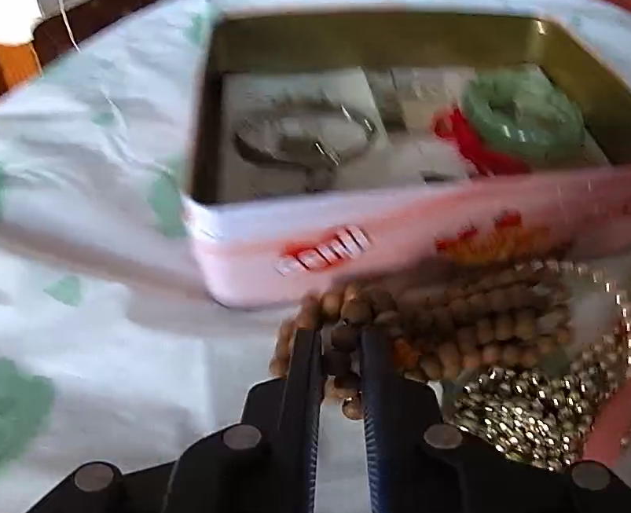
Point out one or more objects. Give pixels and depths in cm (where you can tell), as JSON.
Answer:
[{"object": "open pink tin", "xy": [410, 227], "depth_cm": 14.9}, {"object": "gold chain", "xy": [536, 408]}]

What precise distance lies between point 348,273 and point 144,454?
0.09 m

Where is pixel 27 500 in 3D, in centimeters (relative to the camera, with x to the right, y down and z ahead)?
(-8.3, 7.2, 10.9)

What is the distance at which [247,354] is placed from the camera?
0.503 ft

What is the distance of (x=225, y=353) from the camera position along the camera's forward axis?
0.501ft

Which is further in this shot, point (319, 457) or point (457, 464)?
point (319, 457)

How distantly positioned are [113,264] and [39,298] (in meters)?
0.03

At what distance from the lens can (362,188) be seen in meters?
0.20

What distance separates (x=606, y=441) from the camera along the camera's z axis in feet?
0.39

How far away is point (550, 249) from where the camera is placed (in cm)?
16.7

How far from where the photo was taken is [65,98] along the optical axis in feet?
0.81

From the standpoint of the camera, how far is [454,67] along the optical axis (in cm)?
27.0

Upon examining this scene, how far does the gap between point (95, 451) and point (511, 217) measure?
0.15 meters

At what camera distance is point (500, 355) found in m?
0.13

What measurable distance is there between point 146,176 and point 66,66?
14.0cm

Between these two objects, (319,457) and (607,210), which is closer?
(319,457)

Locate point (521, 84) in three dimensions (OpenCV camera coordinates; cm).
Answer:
(11.3, -9.3, 23.7)

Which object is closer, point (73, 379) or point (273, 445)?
point (273, 445)
